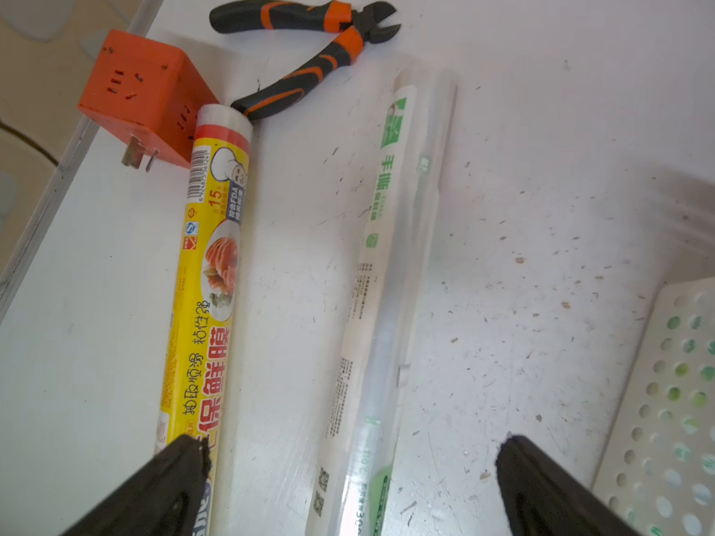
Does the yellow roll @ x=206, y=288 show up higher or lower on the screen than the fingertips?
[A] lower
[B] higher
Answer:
[B]
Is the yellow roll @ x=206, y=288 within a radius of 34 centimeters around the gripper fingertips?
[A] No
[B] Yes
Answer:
[B]
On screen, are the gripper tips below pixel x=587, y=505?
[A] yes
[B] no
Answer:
[B]
